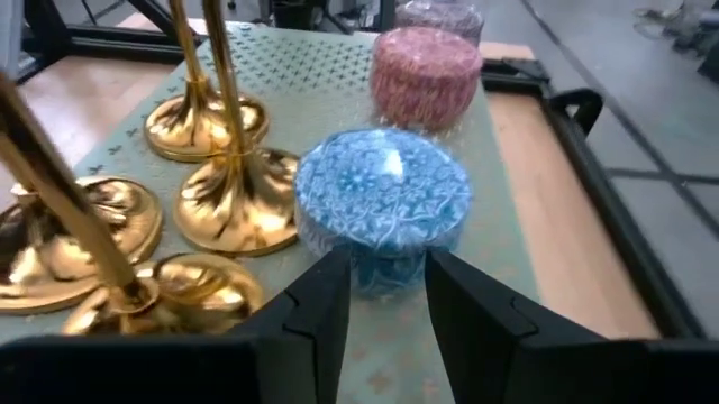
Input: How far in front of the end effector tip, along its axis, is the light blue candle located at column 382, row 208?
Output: 0.016m
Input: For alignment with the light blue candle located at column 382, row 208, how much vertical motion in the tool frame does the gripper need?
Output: 0.011m up
